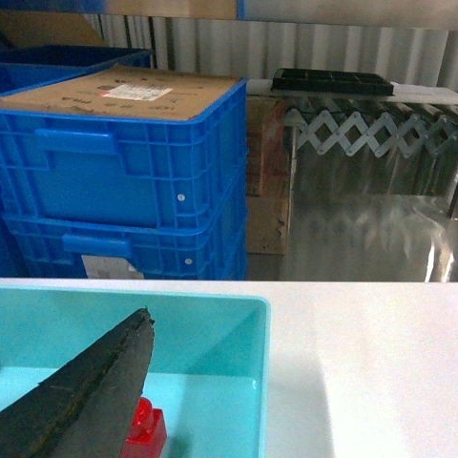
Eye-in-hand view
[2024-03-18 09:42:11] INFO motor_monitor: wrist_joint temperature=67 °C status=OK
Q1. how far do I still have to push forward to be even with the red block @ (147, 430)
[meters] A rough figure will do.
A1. 0.10 meters.

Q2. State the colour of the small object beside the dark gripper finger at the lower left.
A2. The small object is red.

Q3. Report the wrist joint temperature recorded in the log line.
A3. 67 °C

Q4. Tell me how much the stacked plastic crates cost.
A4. I can't tell the price of the crates from a photo.

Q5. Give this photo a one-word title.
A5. Workspace

